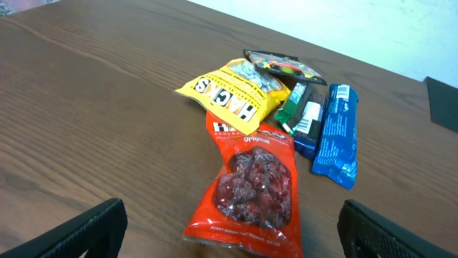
(1) Does the blue-edged packet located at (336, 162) fall outside a 40 centimeters radius around the gripper's fingertips? (yes/no)
Solution: No
(2) Are the fingers to the left of the puffy yellow bag located at (239, 92)? (yes/no)
Solution: Yes
(3) Would the gripper's fingertips pass the puffy yellow bag located at (239, 92) on a forward move of 11 centimeters? (yes/no)
Solution: No
(4) Direction in the image for moving the blue-edged packet to the puffy yellow bag located at (239, 92)? Answer up or down.
Solution: up
